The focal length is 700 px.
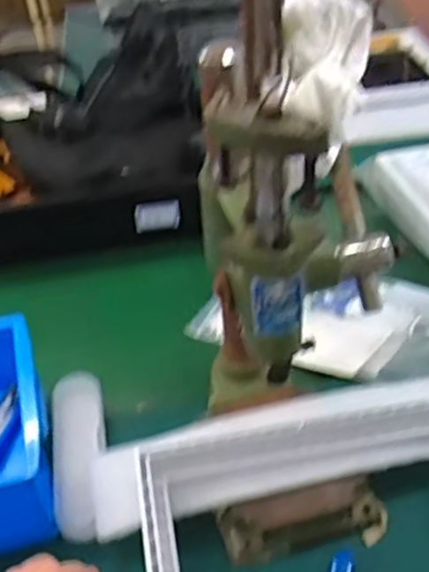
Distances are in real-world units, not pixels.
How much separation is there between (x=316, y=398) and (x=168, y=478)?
0.16m

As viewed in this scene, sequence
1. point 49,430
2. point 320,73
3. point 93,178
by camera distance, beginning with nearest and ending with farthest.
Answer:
point 320,73
point 49,430
point 93,178

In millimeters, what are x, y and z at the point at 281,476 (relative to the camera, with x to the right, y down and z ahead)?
(54, 153, 544)

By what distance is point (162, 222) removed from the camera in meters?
0.86

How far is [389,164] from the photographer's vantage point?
0.88 meters

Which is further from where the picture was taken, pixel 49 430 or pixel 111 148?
pixel 111 148

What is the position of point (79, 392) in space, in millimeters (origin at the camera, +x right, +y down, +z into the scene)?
(-127, 102, 654)

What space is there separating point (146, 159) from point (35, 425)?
0.46 meters

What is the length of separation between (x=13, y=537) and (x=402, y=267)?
1.840 feet

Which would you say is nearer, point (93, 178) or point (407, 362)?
point (407, 362)

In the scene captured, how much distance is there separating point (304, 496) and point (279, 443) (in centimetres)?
4.7

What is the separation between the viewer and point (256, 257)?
44.0cm

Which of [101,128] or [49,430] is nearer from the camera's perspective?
[49,430]

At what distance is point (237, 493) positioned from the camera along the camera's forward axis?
538mm

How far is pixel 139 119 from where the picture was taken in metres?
0.93

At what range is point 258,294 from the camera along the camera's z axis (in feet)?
1.49

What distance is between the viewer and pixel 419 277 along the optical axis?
0.85 m

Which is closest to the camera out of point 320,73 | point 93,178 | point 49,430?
point 320,73

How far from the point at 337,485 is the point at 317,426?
49 mm

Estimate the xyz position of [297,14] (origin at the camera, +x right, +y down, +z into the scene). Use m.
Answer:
(0.057, -0.183, 0.505)

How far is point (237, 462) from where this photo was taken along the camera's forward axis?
54.2 cm

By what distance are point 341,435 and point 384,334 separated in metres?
0.20

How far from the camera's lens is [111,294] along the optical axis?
0.91m
